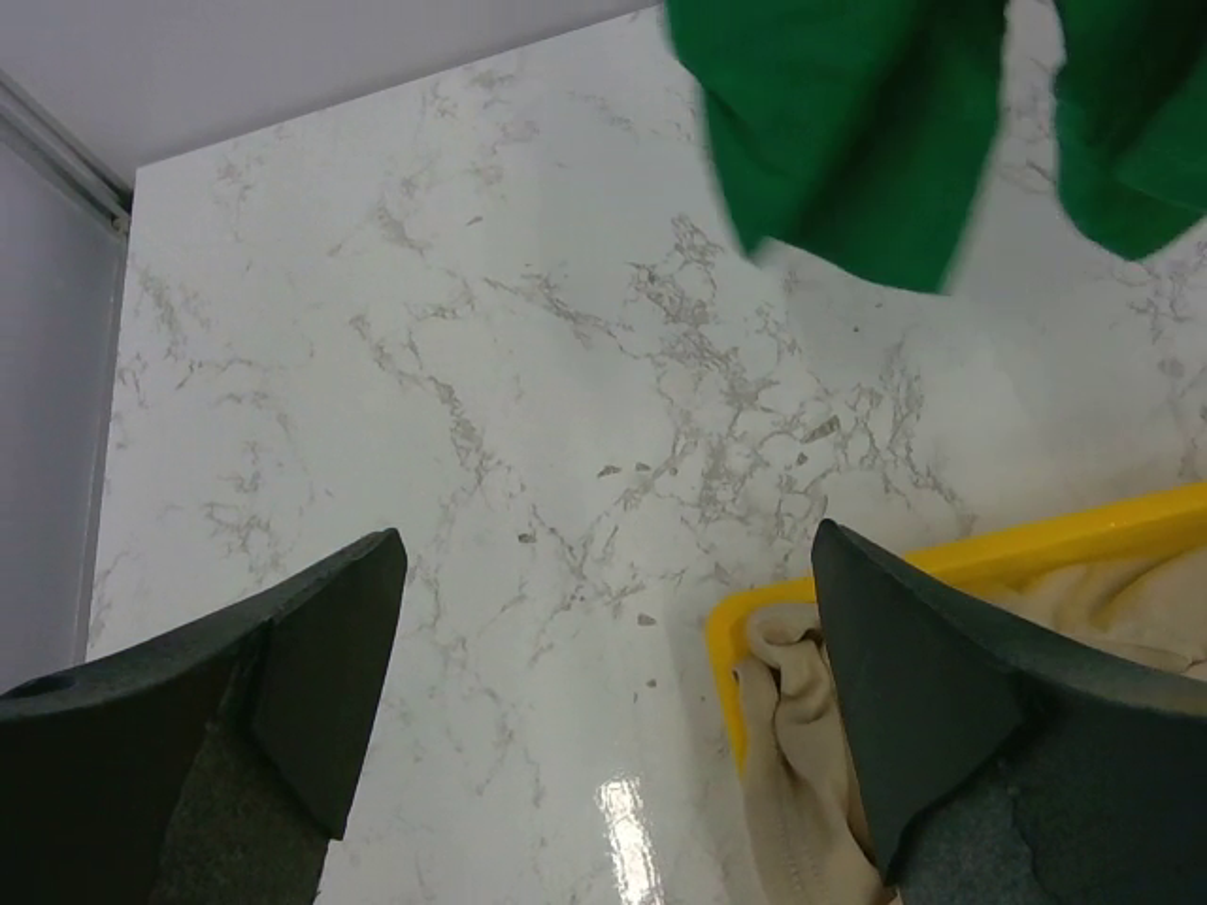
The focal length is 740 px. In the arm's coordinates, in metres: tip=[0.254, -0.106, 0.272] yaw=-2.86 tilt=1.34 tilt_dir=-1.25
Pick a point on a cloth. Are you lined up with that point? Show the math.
Cloth: at (1138, 611)
Where the gripper would land if lowered straight down: (693, 712)
Gap right in the image: about 0.202 m
Gap up in the image: about 0.031 m
Image right, in the arm's axes = (cos(yaw), sin(yaw)) = (cos(-2.86), sin(-2.86)) = (-0.961, -0.278)
Image up, in the arm's axes = (-sin(yaw), cos(yaw)) = (0.278, -0.961)
Move = gap right * image right + gap up * image up = 0.202 * (-0.961, -0.278) + 0.031 * (0.278, -0.961) = (-0.186, -0.086) m
New position = tip + move = (0.254, -0.106) + (-0.186, -0.086) = (0.068, -0.192) m
Length of the move = sqrt((-0.186)^2 + (-0.086)^2) = 0.205 m
Lined up (within 0.02 m)? 0.205 >= 0.02, so no
